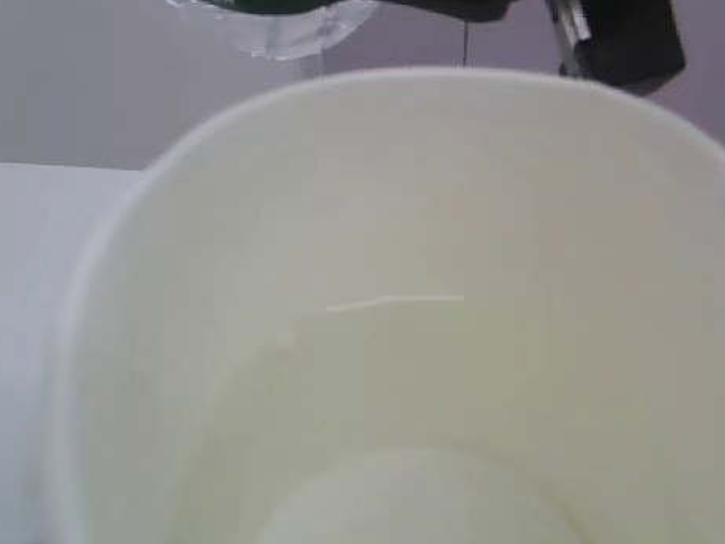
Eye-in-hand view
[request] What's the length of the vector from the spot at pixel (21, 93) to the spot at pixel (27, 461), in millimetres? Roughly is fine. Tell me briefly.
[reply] About 635 mm.
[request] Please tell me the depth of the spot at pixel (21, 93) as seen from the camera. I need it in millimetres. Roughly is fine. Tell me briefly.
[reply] Somewhere near 828 mm.
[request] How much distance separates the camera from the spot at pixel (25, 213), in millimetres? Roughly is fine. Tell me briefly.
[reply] Maybe 462 mm.
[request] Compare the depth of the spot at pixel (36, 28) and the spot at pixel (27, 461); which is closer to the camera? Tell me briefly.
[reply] Should be the spot at pixel (27, 461).
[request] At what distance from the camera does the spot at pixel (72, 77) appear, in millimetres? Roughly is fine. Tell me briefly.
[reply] 891 mm from the camera.
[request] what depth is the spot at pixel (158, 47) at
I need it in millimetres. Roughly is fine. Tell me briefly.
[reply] Looks like 990 mm.
